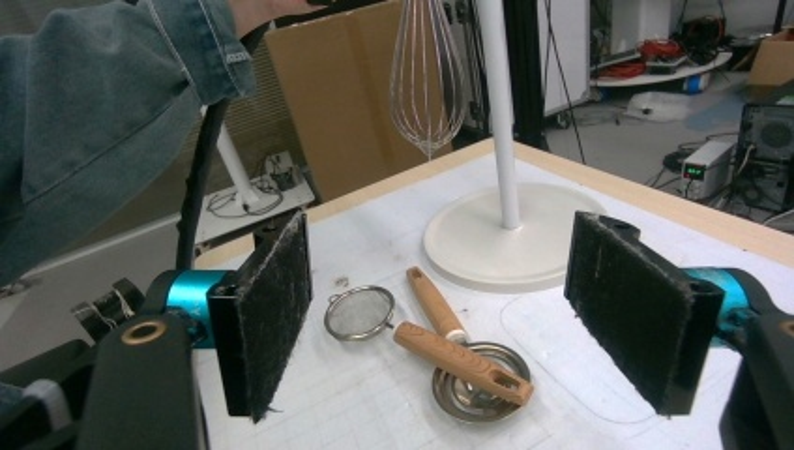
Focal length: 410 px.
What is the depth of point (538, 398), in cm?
29.4
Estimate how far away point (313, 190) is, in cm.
226.0
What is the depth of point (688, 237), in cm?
40.1
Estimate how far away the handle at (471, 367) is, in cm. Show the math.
Actual size: about 11.6 cm
Opposite edges: (396, 330), (528, 396)
Size in pixels = sqrt((528 - 396)^2 + (396 - 330)^2) = 148 px
Depth = focal length * actual size / size in pixels = 410 * 11.6 / 148 = 32.1 cm
